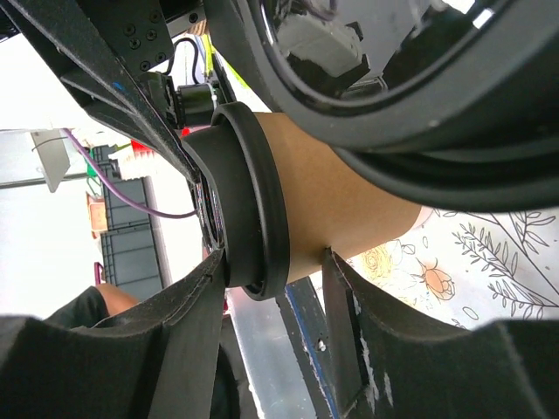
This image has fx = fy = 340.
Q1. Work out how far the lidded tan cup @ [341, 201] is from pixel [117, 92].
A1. 0.101m

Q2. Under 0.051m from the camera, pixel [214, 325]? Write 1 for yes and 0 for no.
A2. 0

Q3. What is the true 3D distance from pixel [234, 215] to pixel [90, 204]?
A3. 2.770m

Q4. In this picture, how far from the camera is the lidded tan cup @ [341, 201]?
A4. 0.137m

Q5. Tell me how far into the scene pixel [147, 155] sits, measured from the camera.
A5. 0.992m

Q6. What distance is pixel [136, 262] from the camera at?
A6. 2.347m

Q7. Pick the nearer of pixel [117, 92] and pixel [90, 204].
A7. pixel [117, 92]

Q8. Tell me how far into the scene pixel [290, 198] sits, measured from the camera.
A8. 0.139m

